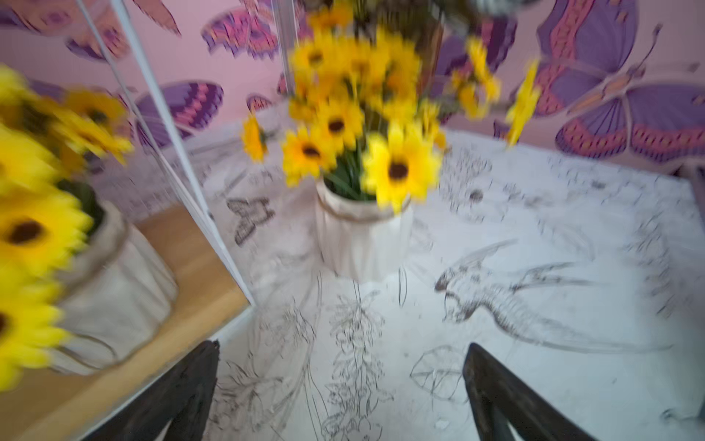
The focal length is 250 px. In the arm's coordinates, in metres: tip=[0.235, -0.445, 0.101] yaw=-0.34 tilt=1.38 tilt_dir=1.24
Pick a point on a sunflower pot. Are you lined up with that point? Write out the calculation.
Sunflower pot: pixel (363, 236)
Spot straight below the gripper: (349, 430)
Gap right in the image ≈ 0.015 m
Gap up in the image ≈ 0.101 m
Image right, in the arm's axes = (cos(yaw), sin(yaw)) = (cos(-0.34), sin(-0.34)) = (0.943, -0.333)
Image up, in the arm's axes = (-sin(yaw), cos(yaw)) = (0.333, 0.943)
Move = gap right · image right + gap up · image up = 0.015 · (0.943, -0.333) + 0.101 · (0.333, 0.943) = (0.048, 0.090) m
Target = tip + move = (0.235, -0.445) + (0.048, 0.090) = (0.283, -0.355) m
Distance to move = √(0.048² + 0.090²) = 0.102 m
Lined up (within 0.02 m)? 0.102 ≥ 0.02, so no
